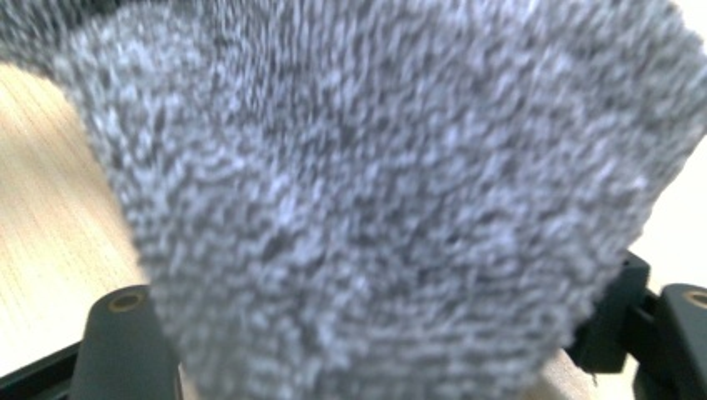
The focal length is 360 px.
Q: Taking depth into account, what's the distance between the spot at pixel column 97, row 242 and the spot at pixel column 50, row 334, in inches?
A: Approximately 1.1 inches
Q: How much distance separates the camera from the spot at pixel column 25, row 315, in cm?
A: Approximately 10.0 centimetres
